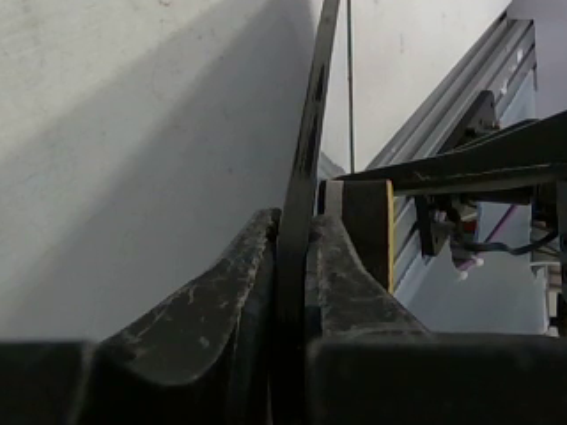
What distance is the spot at (220, 266) from the camera at (inches)?
It's 4.4 inches away.
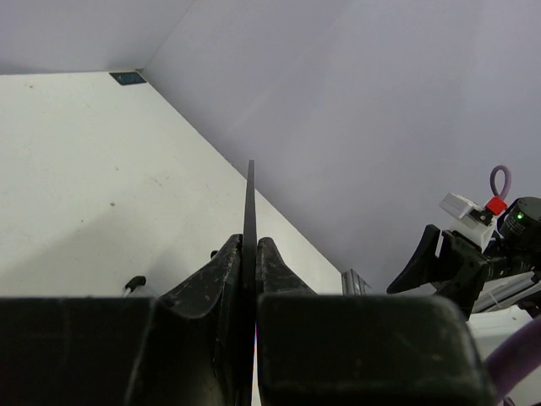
What distance is the spot at (106, 342) from the camera at (inches)?
It's 1.2 inches away.
